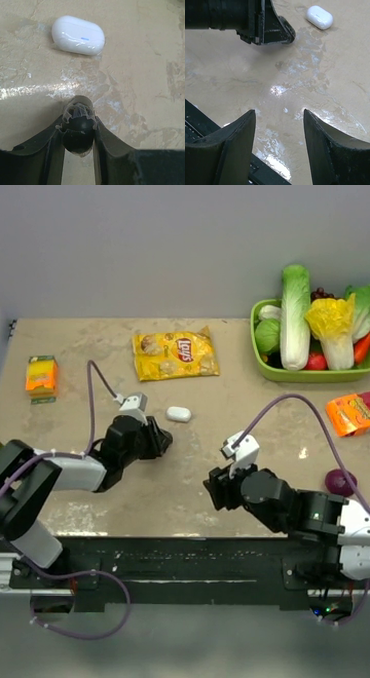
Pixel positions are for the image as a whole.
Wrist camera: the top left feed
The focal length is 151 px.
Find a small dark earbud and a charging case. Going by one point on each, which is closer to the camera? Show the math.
Small dark earbud: at (78, 131), depth ≈ 10.2 cm
Charging case: at (78, 35), depth ≈ 16.5 cm
Compare the depths: 10.2 < 16.5
Closer to the camera: small dark earbud
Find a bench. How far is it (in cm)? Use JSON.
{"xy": [8, 77], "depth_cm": 14.7}
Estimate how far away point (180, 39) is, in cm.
32.6
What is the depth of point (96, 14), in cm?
21.1
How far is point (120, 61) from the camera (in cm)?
22.7
